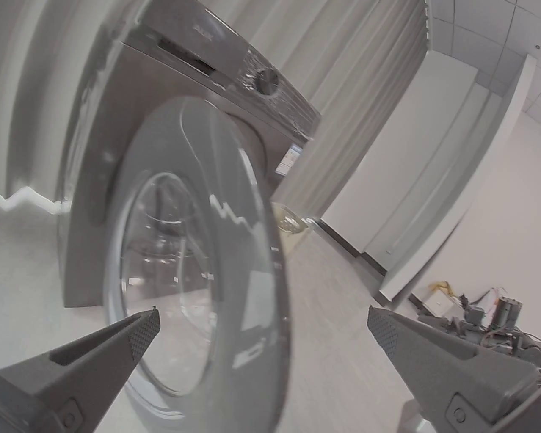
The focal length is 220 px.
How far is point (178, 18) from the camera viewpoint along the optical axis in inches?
9.90

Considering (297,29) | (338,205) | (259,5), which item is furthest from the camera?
(338,205)

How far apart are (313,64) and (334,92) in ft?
1.202

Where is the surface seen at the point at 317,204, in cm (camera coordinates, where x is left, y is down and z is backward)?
(-55.3, -14.4, -257.6)

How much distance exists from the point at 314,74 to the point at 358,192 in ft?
5.967

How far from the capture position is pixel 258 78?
42.4cm

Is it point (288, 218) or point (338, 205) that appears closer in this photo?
point (288, 218)

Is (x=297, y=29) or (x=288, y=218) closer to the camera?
(x=297, y=29)

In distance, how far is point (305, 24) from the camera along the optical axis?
894mm

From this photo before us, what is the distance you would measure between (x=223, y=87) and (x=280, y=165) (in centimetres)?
33.8

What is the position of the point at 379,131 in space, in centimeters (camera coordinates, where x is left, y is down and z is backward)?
(-138.0, -103.9, -247.1)

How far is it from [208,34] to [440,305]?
309.3 centimetres

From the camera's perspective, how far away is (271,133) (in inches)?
22.47

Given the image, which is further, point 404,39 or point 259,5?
point 404,39

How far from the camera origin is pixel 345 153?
219.4 cm

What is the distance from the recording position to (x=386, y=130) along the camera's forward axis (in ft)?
8.011

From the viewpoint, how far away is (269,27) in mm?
807

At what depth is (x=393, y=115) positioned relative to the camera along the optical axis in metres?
2.379

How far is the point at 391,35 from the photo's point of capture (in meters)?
1.393

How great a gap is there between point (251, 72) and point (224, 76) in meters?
0.065

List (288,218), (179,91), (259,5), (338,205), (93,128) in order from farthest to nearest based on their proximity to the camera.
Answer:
(338,205)
(288,218)
(259,5)
(179,91)
(93,128)

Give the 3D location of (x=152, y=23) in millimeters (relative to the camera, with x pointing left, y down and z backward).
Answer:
(177, -290, -231)

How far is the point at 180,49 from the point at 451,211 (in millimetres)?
2114
